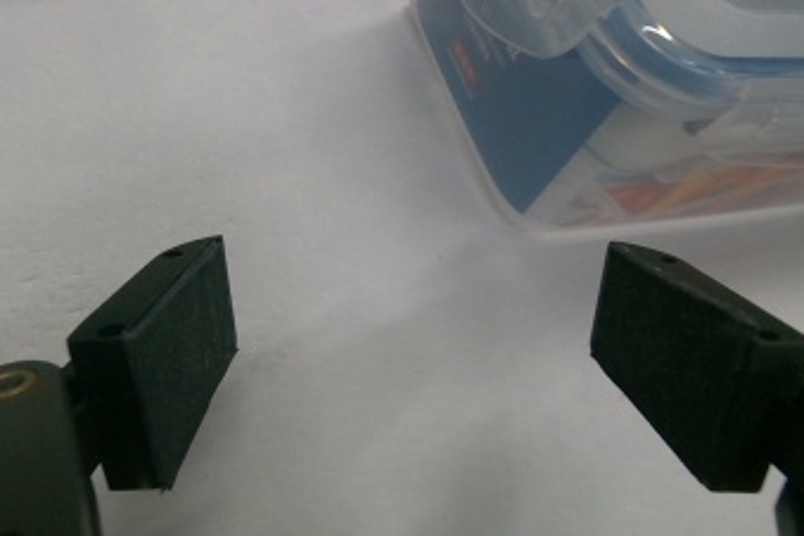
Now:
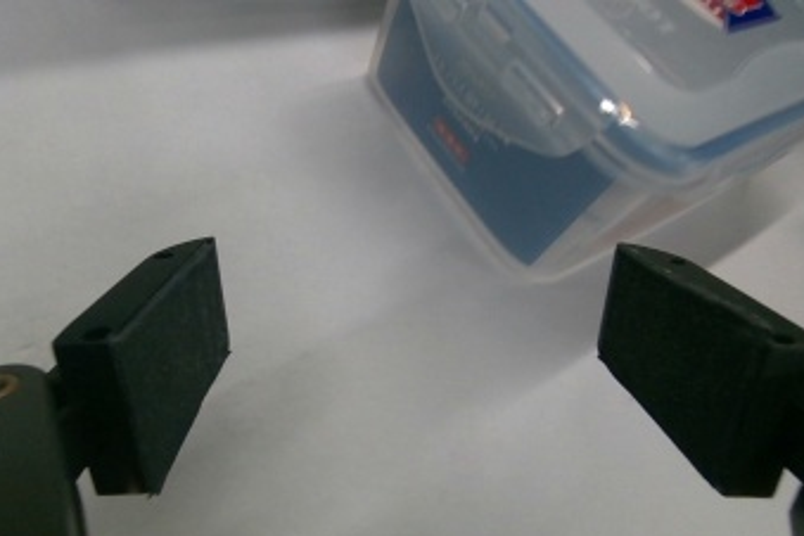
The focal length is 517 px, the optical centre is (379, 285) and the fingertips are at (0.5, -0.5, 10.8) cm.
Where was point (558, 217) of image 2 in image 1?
[557, 150]
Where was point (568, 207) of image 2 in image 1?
[568, 137]
